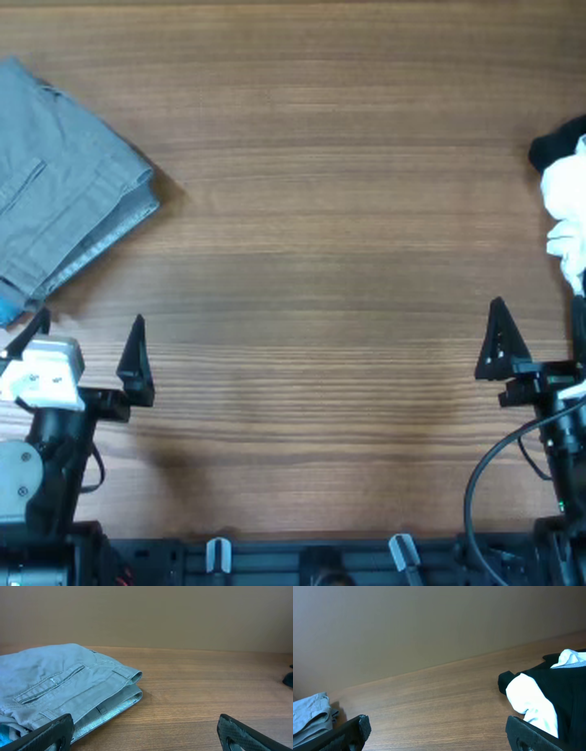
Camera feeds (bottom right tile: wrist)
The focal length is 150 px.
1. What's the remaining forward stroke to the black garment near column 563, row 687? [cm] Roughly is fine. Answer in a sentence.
The along-axis distance from the fingertips to the black garment near column 563, row 687 works out to 19cm.
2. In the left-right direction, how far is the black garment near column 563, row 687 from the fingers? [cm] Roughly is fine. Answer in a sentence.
The lateral offset of the black garment near column 563, row 687 from the gripper fingertips is 26cm right.
